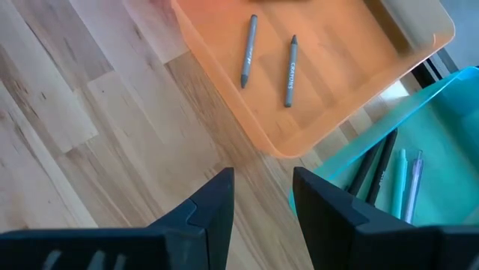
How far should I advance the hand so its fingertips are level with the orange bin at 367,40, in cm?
24.7 cm

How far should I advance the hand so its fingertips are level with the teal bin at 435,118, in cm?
21.4 cm

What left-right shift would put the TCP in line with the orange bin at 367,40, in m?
0.152 m to the right

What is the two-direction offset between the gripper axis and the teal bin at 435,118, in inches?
9.7 in to the right / 1.4 in down

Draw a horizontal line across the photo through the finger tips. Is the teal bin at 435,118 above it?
yes

